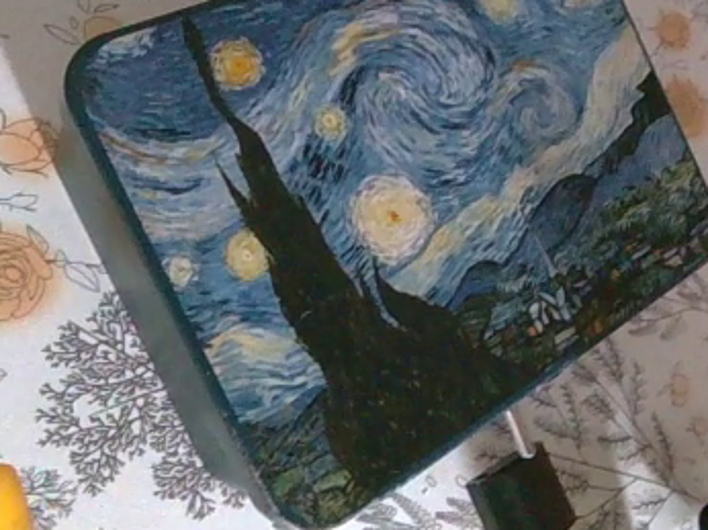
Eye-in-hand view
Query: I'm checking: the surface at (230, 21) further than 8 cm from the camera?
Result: Yes.
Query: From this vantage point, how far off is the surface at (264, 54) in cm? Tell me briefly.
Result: Around 19.9 cm.
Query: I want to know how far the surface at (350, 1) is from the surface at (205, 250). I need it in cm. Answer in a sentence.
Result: That's roughly 7.8 cm.
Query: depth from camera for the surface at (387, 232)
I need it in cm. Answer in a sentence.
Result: I'd estimate 20.7 cm.
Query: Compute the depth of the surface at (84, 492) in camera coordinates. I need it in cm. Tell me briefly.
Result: Around 24.3 cm.
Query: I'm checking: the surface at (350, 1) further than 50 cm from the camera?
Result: No.
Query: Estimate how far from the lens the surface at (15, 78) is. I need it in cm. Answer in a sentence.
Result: It's roughly 24.7 cm from the lens.
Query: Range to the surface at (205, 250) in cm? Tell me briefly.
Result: Around 18.9 cm.
